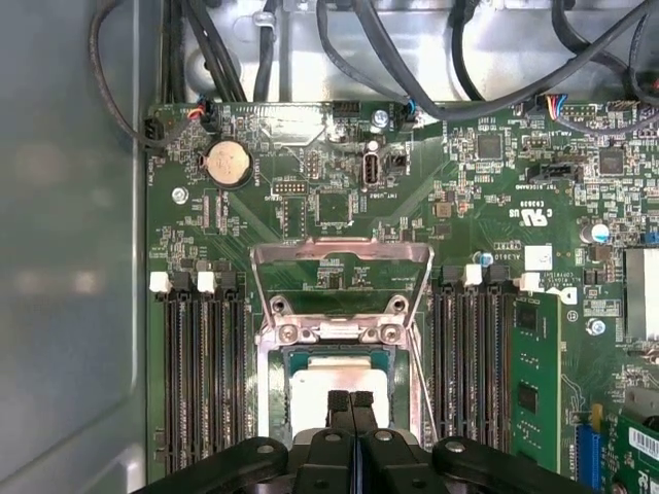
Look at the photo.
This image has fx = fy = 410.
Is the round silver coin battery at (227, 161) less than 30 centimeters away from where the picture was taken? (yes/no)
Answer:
yes
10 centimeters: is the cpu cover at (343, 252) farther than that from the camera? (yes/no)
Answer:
yes
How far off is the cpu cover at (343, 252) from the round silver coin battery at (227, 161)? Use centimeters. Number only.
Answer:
6.8
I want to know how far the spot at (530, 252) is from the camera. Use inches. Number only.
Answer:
7.5
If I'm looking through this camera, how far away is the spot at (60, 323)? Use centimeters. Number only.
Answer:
13.3
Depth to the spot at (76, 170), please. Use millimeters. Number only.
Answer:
143
